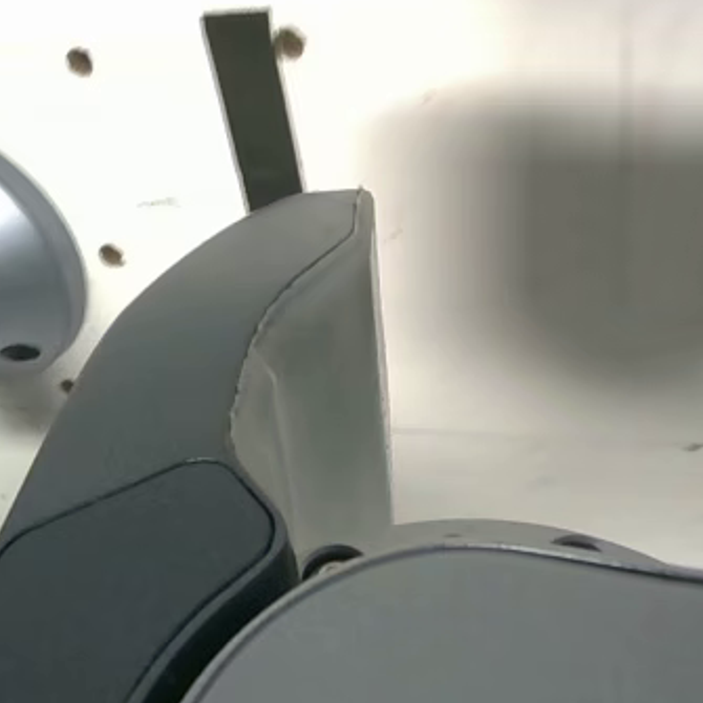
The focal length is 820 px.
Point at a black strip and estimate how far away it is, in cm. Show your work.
Position in the image: (240, 51)
Edge pixels: (225, 113), (285, 101)
Apparent span = √((285 − 225)² + (113 − 101)²) = 61 px
Actual span ≈ 1.8 cm
Distance from the camera = focal length × actual span ÷ apparent span = 820 × 1.8 ÷ 61 = 24.2 cm
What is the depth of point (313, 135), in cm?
23.5
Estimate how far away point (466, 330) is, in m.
0.262
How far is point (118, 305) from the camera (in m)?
0.286
